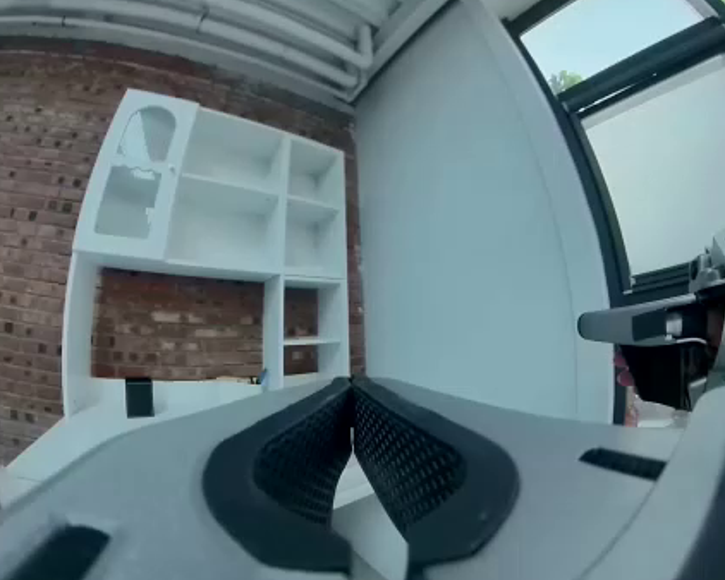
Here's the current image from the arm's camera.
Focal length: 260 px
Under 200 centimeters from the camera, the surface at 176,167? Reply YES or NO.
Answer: YES
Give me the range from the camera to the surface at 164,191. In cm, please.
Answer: 66.4
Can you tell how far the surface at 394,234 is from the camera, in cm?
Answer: 132.4
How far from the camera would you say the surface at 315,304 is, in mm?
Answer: 1302
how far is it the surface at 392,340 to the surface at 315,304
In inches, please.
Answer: 16.8
